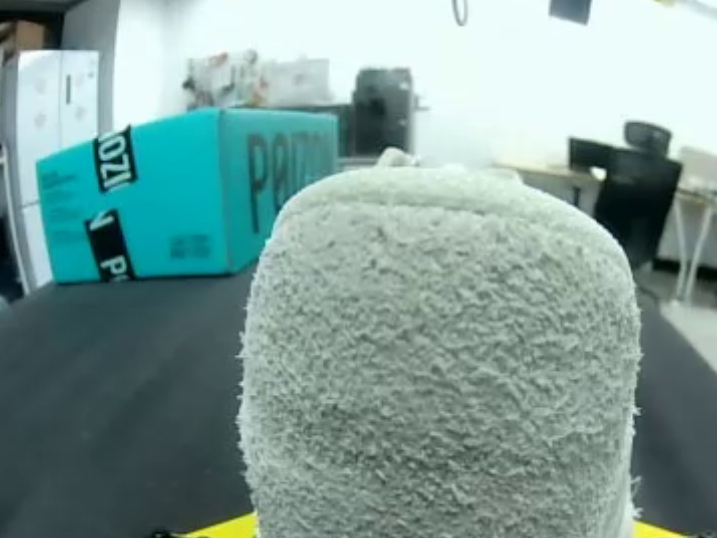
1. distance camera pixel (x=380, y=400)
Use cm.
The camera is 5.0 centimeters from pixel (x=380, y=400).
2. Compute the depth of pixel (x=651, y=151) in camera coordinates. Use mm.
Roughly 1728 millimeters.
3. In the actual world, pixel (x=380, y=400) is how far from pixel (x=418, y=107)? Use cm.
They're about 311.0 centimeters apart.
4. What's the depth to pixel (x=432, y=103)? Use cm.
Somewhere near 287.0 centimeters.
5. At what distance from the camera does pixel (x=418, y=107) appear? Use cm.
It's about 289.6 centimeters away.
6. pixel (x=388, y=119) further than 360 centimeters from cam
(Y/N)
N
